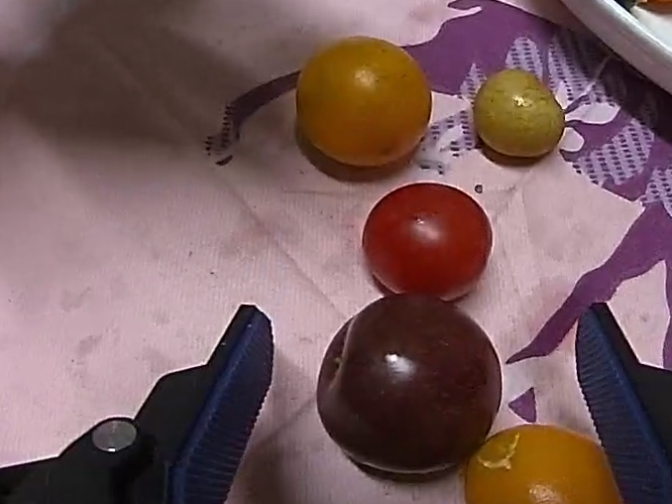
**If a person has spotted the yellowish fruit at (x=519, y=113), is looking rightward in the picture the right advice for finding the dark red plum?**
no

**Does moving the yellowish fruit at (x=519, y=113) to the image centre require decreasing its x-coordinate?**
yes

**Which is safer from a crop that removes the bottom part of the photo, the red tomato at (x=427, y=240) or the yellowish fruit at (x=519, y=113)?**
the yellowish fruit

